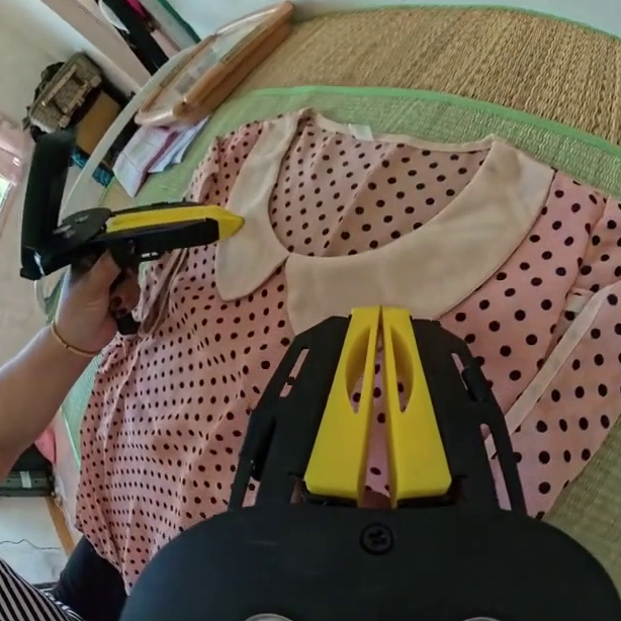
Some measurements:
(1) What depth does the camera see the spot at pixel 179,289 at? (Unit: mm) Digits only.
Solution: 326
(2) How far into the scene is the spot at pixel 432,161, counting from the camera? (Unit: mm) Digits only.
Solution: 212
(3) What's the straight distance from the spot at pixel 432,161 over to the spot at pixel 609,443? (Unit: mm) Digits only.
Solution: 264
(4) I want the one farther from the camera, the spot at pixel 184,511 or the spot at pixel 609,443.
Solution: spot at pixel 184,511
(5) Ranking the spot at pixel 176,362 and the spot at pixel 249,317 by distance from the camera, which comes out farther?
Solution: spot at pixel 176,362
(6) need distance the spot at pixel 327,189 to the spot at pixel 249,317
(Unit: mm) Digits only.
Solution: 140
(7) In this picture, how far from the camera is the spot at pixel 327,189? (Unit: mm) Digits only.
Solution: 259
